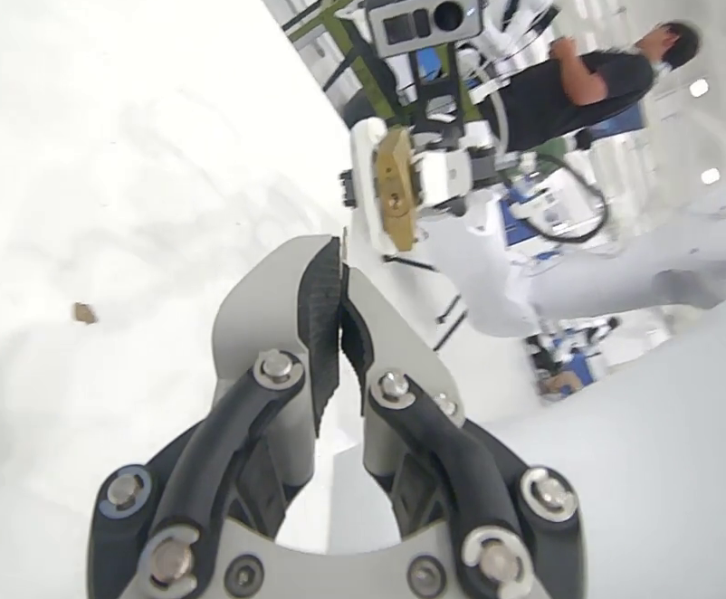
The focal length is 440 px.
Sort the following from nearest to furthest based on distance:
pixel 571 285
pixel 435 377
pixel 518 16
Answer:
pixel 435 377 < pixel 571 285 < pixel 518 16

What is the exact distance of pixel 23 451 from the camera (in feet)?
0.592

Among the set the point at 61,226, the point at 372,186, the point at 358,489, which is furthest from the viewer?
the point at 358,489

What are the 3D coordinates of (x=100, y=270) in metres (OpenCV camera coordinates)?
(-0.152, -0.017, 0.242)

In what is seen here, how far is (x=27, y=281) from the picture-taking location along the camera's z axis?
204 mm

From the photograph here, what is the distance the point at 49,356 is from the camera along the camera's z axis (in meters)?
0.203

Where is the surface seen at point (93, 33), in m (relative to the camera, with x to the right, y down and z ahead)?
(-0.197, -0.194, 0.289)

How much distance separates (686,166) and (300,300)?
21.396ft

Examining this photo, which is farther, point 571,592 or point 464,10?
point 464,10

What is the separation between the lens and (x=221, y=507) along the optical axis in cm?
6.9

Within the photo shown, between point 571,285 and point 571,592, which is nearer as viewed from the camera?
point 571,592

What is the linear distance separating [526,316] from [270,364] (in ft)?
1.756

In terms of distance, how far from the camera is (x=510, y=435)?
1.419 ft

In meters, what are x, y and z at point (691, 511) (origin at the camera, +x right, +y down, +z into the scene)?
(0.224, 0.145, 0.297)

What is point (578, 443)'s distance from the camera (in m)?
0.379

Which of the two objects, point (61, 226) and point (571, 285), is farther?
point (571, 285)

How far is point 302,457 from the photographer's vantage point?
0.307 ft

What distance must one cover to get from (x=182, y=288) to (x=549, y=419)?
35.1cm

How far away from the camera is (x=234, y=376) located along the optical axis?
93 mm

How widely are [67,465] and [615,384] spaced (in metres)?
0.419

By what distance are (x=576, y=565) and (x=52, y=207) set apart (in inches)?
10.79

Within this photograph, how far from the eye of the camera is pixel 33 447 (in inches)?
7.29

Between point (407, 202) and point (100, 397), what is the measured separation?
0.185 metres
